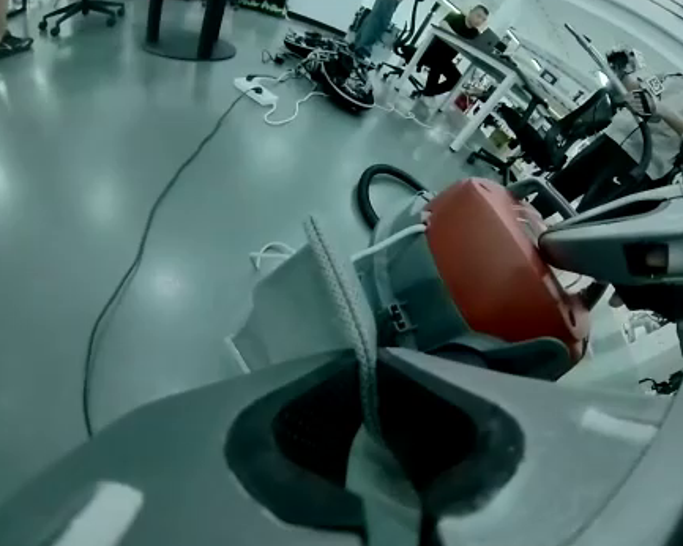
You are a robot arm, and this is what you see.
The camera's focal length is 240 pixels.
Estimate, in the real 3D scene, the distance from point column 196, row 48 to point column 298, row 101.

719 mm

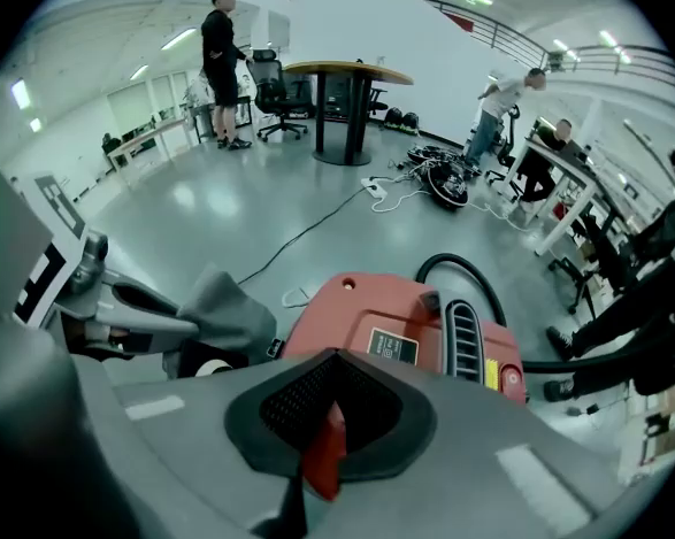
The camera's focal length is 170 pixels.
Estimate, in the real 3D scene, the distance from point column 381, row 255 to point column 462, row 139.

3880 mm

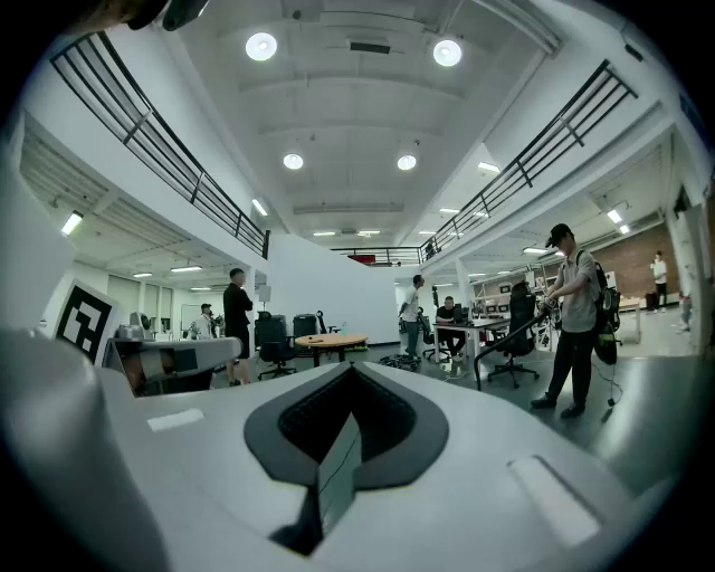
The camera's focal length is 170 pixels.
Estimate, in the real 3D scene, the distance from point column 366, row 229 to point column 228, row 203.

6857 mm

